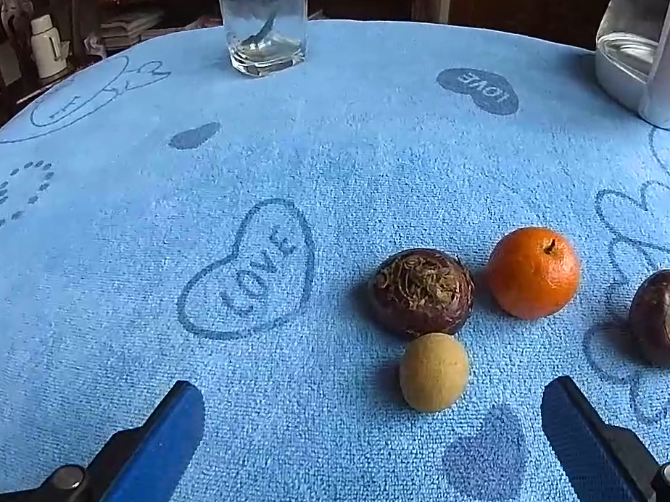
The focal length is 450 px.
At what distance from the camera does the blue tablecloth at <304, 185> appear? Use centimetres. Around 23.5cm
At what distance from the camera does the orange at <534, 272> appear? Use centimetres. Around 16.6cm
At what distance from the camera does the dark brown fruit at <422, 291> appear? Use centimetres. Around 16.7cm
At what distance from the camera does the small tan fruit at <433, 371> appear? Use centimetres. Around 14.4cm
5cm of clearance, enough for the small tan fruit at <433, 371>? Yes
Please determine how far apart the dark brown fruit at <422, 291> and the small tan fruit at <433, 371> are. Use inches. Around 1.4in
